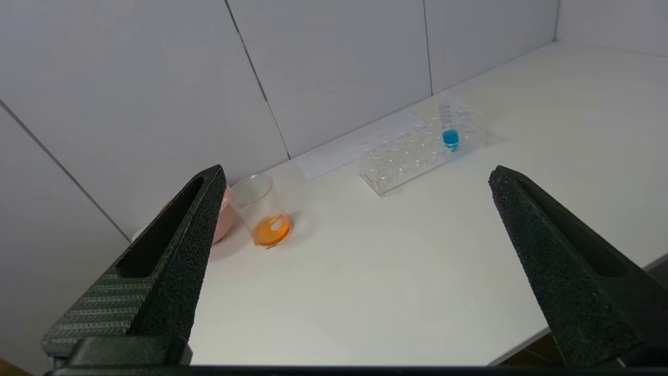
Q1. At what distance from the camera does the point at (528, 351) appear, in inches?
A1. 14.9

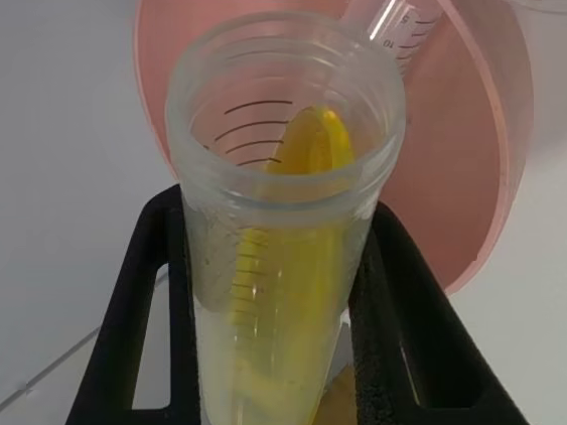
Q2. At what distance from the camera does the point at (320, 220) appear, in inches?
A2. 3.7

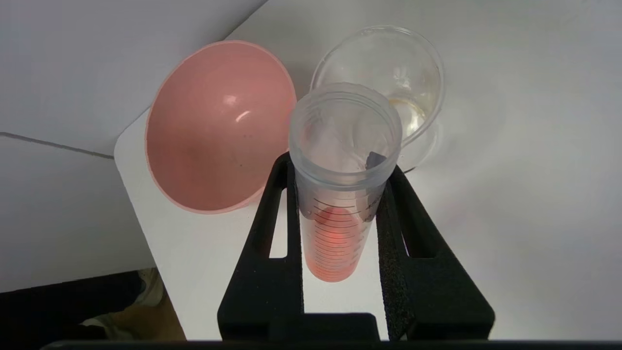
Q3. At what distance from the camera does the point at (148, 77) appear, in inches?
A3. 13.9

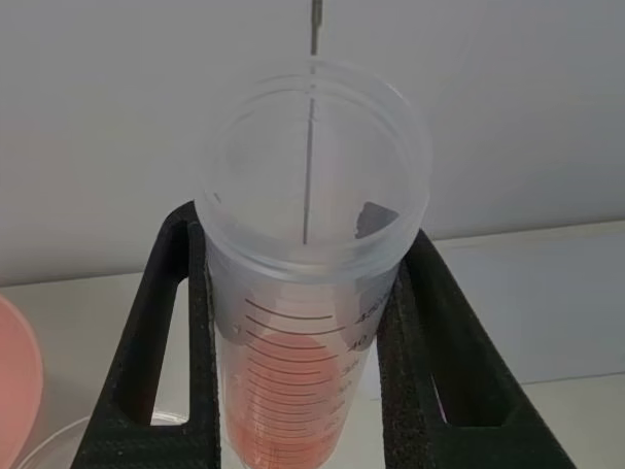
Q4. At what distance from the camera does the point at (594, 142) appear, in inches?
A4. 16.6

